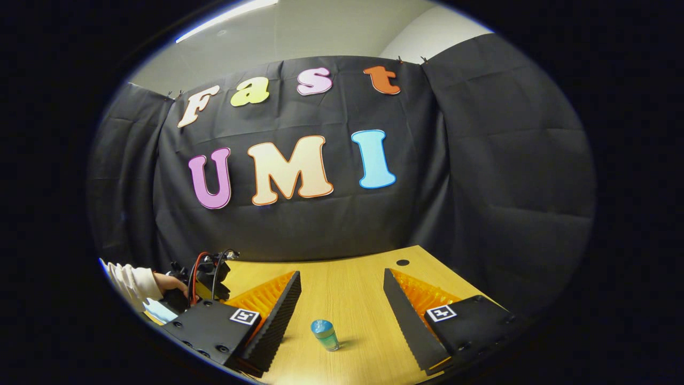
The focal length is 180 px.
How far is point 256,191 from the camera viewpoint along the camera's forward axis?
0.683 meters

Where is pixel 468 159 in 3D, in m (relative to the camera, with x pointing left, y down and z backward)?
(-0.626, -0.219, -0.651)

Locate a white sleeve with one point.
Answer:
[130,281]

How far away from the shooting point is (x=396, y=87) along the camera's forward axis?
29.72 inches

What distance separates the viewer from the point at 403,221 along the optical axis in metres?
0.751

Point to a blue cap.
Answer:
(325,335)

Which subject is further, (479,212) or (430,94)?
(430,94)

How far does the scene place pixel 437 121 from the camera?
30.27 inches

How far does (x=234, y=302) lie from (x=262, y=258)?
30.27 inches

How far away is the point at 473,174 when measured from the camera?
63.4 cm

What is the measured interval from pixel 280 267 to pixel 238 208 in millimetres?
360

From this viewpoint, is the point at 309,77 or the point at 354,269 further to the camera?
the point at 309,77

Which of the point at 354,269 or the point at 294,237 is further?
the point at 294,237

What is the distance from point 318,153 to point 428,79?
962mm

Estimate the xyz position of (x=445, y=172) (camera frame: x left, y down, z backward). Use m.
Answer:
(-0.545, -0.153, -0.770)

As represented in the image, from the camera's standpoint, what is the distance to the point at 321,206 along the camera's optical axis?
71.0 cm

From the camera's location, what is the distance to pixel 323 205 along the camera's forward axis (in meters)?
0.711

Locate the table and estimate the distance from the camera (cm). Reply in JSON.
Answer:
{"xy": [347, 278], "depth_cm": 57.6}

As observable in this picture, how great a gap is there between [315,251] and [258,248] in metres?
0.280

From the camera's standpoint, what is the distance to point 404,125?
75.1cm
